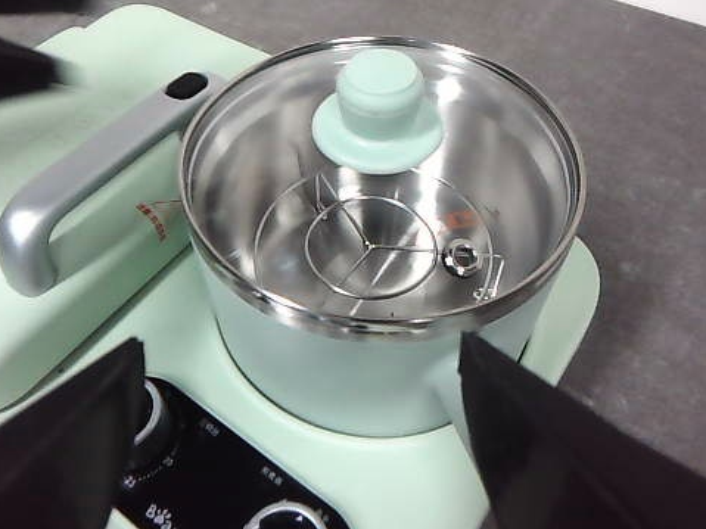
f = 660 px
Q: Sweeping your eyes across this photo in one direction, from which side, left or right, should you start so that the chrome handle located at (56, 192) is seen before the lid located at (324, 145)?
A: left
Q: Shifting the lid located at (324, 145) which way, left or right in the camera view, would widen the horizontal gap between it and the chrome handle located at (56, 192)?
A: right
